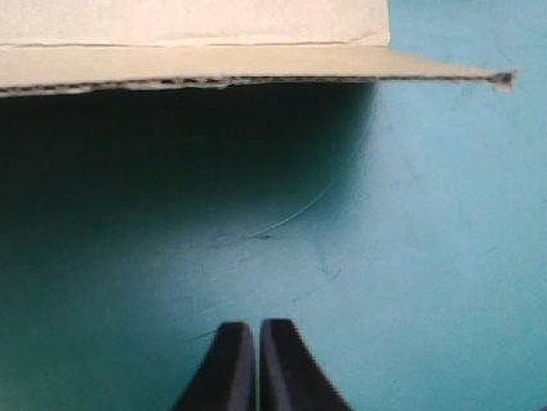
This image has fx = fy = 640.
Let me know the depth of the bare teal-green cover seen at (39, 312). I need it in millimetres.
190 mm.
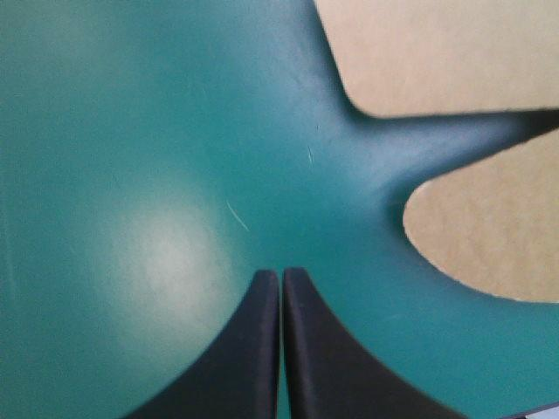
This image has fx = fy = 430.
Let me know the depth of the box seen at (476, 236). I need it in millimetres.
213 mm.
